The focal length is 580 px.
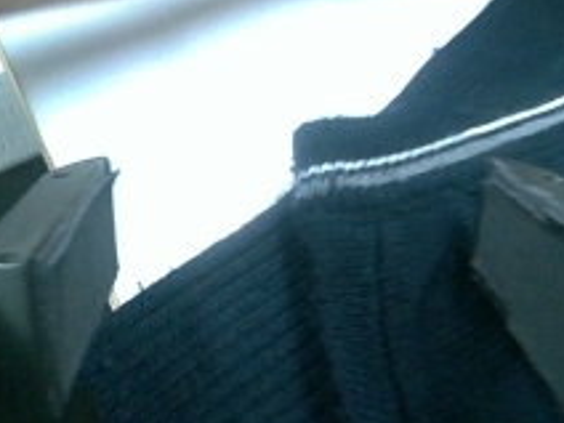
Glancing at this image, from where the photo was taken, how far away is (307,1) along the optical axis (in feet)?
0.570

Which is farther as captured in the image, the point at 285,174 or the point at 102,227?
the point at 285,174

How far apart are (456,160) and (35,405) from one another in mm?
88

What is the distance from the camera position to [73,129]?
147 mm

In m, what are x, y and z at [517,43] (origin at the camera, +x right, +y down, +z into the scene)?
(0.061, -0.044, 0.152)

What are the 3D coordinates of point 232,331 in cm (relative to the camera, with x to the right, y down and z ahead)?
(-0.9, 2.2, 10.9)

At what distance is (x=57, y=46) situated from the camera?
6.46 inches

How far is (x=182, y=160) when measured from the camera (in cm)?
14.0

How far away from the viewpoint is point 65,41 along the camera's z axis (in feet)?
0.541

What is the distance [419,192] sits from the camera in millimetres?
115

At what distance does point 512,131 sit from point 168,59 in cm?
9.2

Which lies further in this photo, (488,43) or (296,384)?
(488,43)

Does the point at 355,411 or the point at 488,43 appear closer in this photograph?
the point at 355,411

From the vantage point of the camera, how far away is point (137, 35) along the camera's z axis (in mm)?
166

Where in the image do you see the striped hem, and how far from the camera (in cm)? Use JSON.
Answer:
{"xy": [379, 171], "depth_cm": 11.8}

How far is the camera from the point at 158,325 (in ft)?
0.330

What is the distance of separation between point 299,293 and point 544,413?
0.146ft

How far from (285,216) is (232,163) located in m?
0.027
